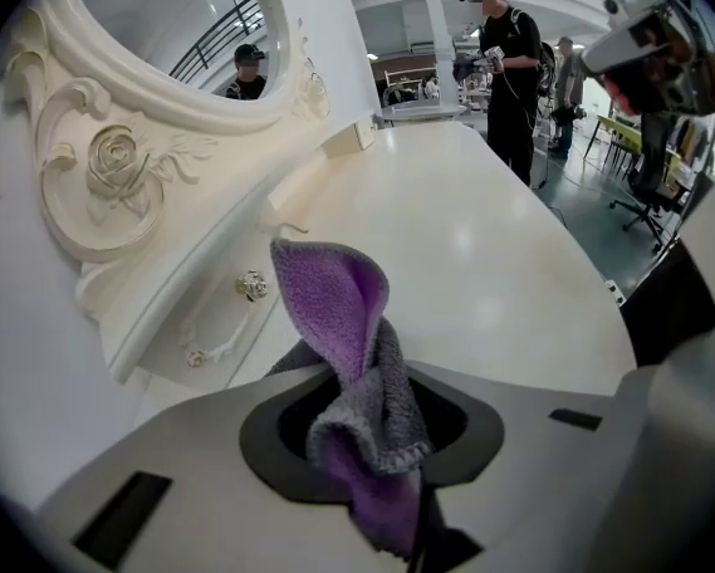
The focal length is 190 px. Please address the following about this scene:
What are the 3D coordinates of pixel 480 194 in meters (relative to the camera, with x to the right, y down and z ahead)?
(0.160, -0.119, 0.202)

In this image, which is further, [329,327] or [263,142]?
[263,142]

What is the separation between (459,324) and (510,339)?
37mm

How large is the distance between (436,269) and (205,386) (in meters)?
0.209

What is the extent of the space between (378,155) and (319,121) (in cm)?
21.9

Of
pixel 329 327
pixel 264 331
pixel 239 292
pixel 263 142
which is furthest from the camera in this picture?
pixel 263 142

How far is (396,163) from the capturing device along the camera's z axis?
32.6 cm

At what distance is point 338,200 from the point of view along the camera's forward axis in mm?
282

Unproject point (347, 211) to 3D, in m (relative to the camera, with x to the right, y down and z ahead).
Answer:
(-0.015, -0.104, 0.252)

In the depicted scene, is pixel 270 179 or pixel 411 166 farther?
pixel 411 166

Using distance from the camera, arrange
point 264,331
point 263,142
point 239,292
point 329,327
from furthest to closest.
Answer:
1. point 263,142
2. point 264,331
3. point 239,292
4. point 329,327

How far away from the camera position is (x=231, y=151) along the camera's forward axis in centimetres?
21.5

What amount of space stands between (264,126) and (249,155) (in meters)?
0.071

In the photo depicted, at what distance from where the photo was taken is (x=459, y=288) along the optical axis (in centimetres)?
13.8

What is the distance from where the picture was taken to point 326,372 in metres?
0.089

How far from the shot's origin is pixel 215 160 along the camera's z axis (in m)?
0.195

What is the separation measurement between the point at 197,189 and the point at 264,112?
0.198 meters

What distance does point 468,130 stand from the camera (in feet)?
1.328

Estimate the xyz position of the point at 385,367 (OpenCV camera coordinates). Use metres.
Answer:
(0.014, 0.041, 0.092)

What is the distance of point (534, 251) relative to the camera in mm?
133

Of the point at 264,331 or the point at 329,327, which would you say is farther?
the point at 264,331

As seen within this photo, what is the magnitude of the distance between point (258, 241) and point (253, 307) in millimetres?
56

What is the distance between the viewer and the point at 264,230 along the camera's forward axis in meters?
0.162
